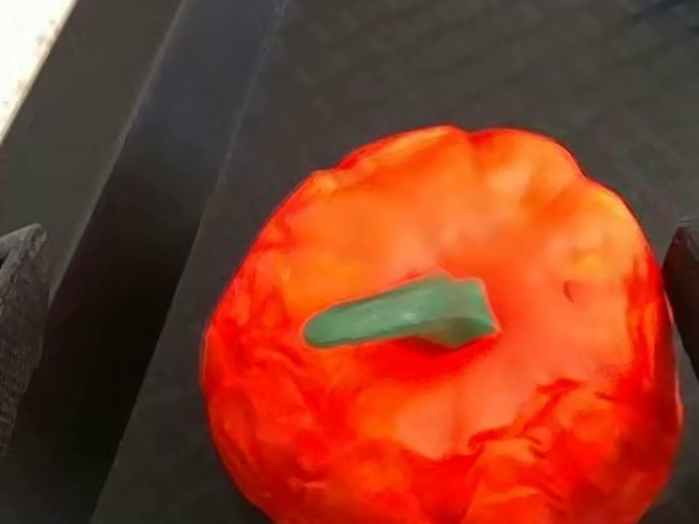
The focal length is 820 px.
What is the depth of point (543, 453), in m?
0.11
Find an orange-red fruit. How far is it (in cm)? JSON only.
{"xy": [446, 466], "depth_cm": 11.4}
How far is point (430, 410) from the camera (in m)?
0.12
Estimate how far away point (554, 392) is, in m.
0.12
